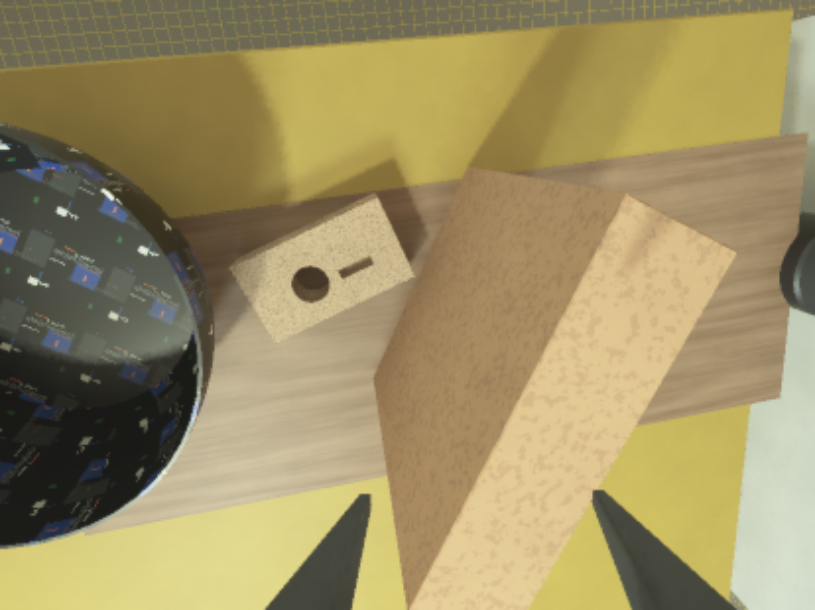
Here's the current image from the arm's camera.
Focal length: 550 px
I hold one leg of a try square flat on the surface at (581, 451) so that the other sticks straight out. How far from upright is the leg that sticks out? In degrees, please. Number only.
0
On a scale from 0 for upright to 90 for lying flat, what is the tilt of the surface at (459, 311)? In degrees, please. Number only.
0
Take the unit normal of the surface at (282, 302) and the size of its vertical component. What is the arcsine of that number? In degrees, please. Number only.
89
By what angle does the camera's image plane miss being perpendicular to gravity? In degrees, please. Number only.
17
